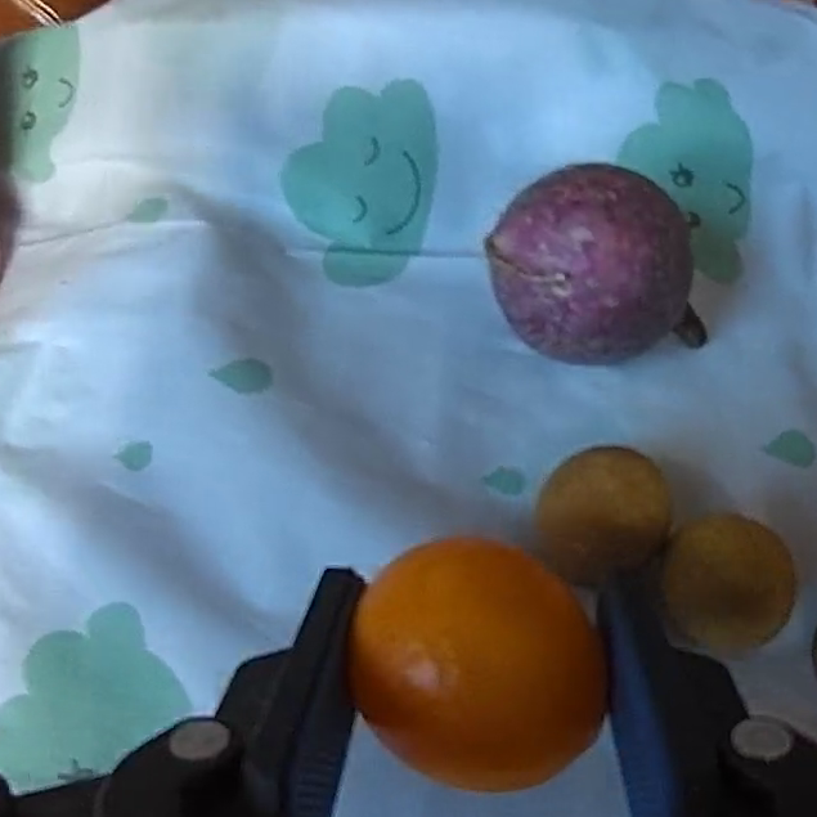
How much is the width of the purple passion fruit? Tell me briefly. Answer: Roughly 46 mm.
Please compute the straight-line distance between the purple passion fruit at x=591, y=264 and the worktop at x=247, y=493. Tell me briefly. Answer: I get 86 mm.
